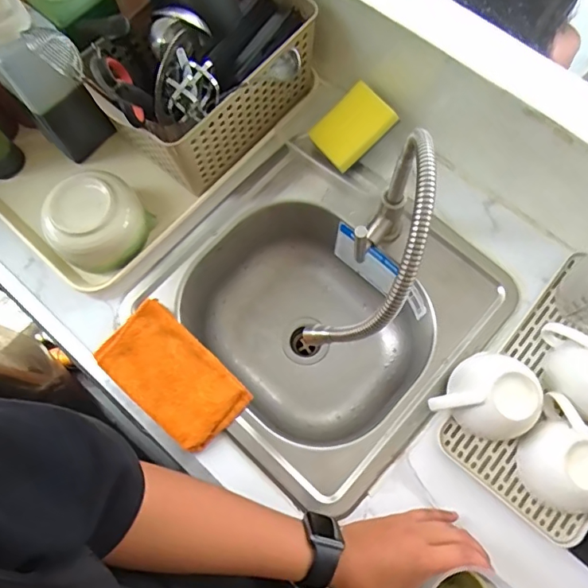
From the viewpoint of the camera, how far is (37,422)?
1.125ft

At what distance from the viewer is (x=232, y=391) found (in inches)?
22.57

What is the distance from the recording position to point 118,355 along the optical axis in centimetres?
58.8

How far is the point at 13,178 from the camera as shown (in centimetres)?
66.4

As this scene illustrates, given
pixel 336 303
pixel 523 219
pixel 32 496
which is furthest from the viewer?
pixel 336 303

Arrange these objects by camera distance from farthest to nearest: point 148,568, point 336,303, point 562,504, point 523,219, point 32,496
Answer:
point 336,303 → point 523,219 → point 562,504 → point 148,568 → point 32,496

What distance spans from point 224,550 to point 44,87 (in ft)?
1.621

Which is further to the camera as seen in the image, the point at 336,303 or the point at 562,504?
the point at 336,303

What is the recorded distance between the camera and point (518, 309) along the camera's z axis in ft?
1.976

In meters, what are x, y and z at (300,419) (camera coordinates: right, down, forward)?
(0.009, 0.176, 0.698)

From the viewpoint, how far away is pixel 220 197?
65.8 cm

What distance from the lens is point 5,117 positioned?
2.279 ft

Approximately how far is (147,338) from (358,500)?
30.3cm

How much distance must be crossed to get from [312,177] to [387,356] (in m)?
0.273

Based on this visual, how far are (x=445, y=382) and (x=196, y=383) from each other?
286 mm

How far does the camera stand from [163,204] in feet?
2.168

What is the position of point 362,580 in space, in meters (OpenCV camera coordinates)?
(0.061, 0.258, 0.451)

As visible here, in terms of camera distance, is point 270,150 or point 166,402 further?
point 270,150

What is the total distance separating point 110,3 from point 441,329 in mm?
549

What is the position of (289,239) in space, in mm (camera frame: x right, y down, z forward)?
(-7, -80, 721)

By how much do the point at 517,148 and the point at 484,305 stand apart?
18.7cm

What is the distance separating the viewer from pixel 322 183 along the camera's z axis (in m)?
0.676

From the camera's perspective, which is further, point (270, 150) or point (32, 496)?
point (270, 150)
